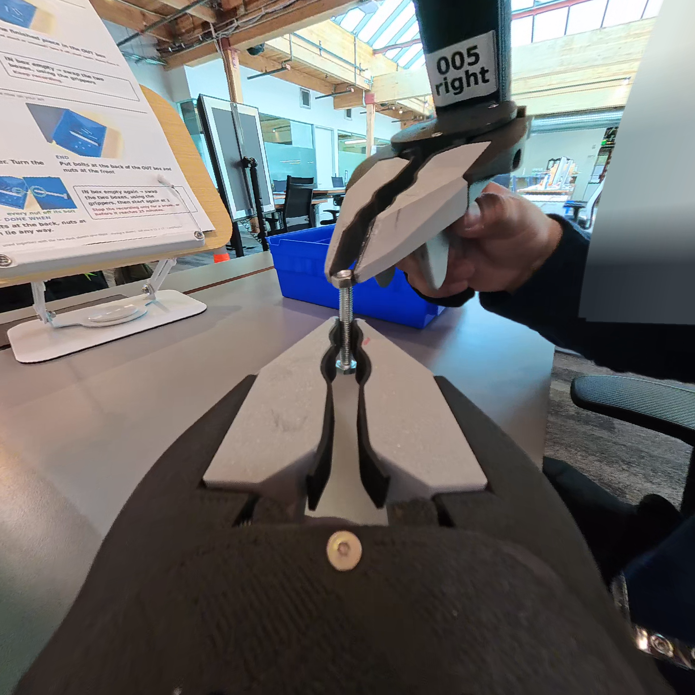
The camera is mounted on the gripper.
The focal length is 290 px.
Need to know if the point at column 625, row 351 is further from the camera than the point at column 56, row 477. Yes.
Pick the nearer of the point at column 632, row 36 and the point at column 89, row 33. That would be the point at column 89, row 33.
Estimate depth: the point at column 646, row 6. 4344 mm.
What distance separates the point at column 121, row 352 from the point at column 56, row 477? It comes to 192 mm.
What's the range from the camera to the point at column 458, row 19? That's 153 mm.
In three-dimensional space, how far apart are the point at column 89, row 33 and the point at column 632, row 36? About 7698 mm, straight-line.
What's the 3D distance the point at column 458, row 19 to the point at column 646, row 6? Approximately 7806 mm.
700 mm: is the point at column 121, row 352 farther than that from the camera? No.
